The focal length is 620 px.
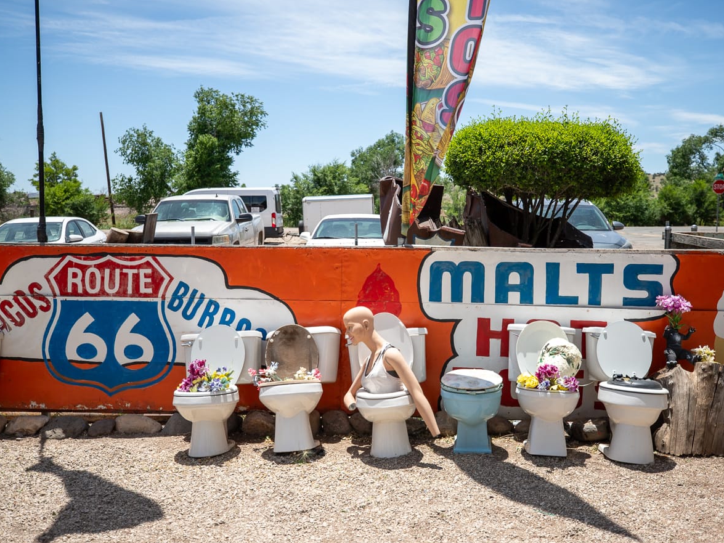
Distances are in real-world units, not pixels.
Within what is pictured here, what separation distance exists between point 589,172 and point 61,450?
8.20 m

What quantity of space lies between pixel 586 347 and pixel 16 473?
488 centimetres

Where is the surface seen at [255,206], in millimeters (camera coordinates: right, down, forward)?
(-3837, -2358, 22612)

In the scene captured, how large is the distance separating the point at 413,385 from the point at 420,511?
1.15 metres

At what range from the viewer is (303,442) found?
5.31 metres

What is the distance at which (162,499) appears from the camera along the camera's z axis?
4.44m

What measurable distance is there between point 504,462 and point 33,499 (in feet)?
11.6

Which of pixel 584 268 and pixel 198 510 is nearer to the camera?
pixel 198 510

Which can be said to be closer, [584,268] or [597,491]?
[597,491]

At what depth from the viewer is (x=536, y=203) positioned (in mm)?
10770

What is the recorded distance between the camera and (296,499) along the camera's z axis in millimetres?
4402

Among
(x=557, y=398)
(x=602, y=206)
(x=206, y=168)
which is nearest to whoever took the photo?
(x=557, y=398)

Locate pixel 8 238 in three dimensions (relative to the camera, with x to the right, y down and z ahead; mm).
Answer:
(-7057, -653, 12721)

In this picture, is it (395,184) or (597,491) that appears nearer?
(597,491)

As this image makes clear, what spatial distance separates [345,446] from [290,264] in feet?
6.02

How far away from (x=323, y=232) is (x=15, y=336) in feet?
23.4

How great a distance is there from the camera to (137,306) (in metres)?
6.24

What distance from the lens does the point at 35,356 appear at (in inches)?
249

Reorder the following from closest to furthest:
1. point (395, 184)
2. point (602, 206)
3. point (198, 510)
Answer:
point (198, 510), point (395, 184), point (602, 206)

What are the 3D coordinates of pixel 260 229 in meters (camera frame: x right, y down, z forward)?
(-2.73, -1.14, 16.97)

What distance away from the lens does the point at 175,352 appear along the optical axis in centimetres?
619

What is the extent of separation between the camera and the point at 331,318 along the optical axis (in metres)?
6.14

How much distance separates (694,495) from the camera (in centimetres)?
435
